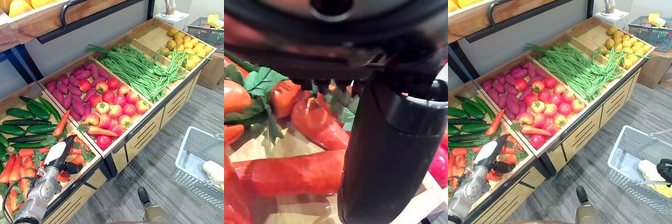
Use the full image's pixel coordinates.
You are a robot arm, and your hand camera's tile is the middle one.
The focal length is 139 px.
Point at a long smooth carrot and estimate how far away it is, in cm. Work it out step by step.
Location: (293, 175)
Edges: (288, 157), (293, 194)
Span in pixels = √((293 - 288)² + (194 - 157)²) = 37 px
Physical span ≈ 2.8 cm
Depth = focal length × physical span / span in pixels = 139 × 2.8 / 37 = 10.5 cm
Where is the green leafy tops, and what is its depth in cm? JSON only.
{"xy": [262, 81], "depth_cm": 15.8}
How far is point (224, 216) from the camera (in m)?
0.07
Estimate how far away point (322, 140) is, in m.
0.16
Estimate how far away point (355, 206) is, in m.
0.06
